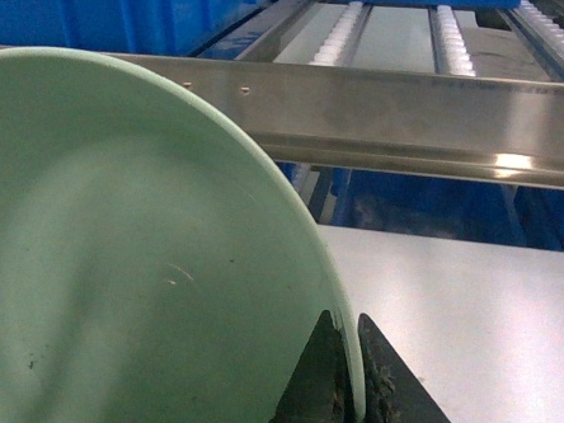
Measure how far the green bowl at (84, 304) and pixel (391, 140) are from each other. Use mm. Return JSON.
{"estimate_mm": 395}
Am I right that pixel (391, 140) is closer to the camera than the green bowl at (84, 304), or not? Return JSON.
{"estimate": false}
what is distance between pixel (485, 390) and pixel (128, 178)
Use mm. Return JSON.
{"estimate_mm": 386}
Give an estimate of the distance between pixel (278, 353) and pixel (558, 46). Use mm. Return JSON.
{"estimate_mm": 731}
